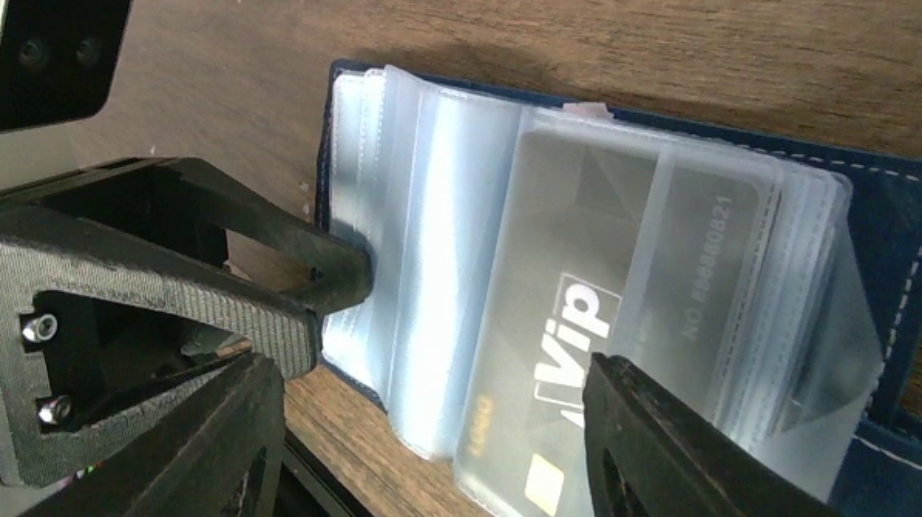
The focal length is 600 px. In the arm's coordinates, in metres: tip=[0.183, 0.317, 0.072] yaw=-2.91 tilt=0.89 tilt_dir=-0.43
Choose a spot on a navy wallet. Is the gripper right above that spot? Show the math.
Navy wallet: at (879, 483)
Where the gripper would land: (582, 347)
Gap right in the image ≈ 0.048 m
Gap up in the image ≈ -0.017 m
Image right, in the arm's axes = (cos(yaw), sin(yaw)) = (cos(-2.91), sin(-2.91)) = (-0.973, -0.230)
Image up, in the arm's axes = (-sin(yaw), cos(yaw)) = (0.230, -0.973)
Move = gap right * image right + gap up * image up = 0.048 * (-0.973, -0.230) + (-0.017) * (0.230, -0.973) = (-0.051, 0.006) m
New position = tip + move = (0.183, 0.317) + (-0.051, 0.006) = (0.132, 0.323) m
Distance to move = sqrt((-0.051)^2 + 0.006^2) = 0.051 m
Lined up (within 0.02 m)? 0.051 >= 0.02, so no
